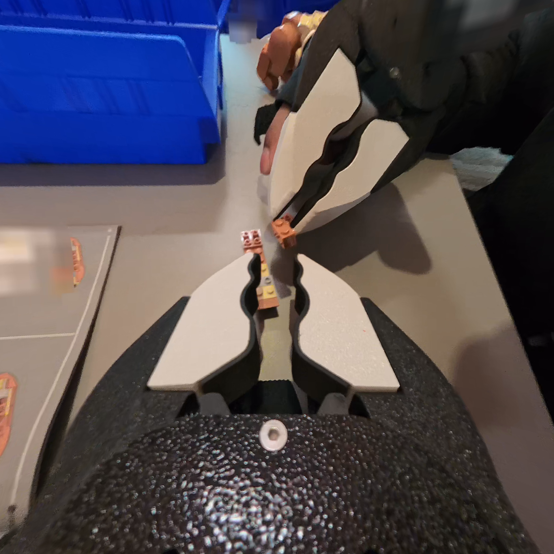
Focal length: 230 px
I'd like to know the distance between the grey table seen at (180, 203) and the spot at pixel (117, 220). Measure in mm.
About 54 millimetres.

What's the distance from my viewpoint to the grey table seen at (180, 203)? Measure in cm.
I'd estimate 21.9 centimetres.

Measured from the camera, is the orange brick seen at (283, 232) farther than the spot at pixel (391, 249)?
no

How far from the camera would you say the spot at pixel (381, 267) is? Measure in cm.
About 20.3 centimetres.

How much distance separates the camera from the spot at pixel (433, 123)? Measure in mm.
Approximately 148 millimetres.

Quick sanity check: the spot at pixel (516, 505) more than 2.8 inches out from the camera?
yes

